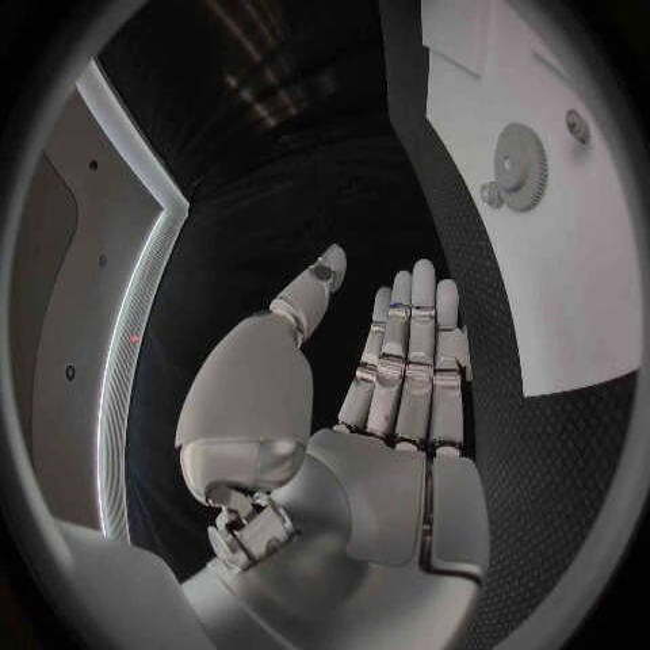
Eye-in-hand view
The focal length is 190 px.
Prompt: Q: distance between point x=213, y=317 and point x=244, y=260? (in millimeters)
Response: 277 millimeters

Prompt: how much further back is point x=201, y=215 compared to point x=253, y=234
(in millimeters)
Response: 209 millimeters

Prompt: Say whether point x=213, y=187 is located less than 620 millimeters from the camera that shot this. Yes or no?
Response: No

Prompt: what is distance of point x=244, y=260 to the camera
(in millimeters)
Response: 836 millimeters

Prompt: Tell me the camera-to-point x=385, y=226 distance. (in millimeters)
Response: 680 millimeters

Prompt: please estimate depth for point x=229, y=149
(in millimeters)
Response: 962 millimeters

